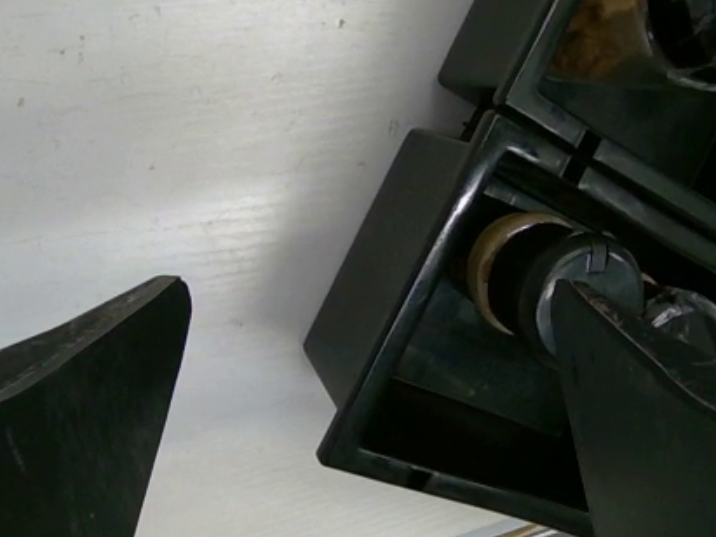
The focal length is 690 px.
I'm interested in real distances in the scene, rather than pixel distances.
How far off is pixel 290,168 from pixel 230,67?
Approx. 4.3 cm.

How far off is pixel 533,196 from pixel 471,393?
Approx. 12.6 cm.

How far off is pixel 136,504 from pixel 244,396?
Approx. 15.8 cm.

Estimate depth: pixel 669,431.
Approx. 8.5 cm.

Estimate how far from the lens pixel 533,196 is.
Approx. 21.8 cm.

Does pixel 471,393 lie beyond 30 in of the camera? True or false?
False.

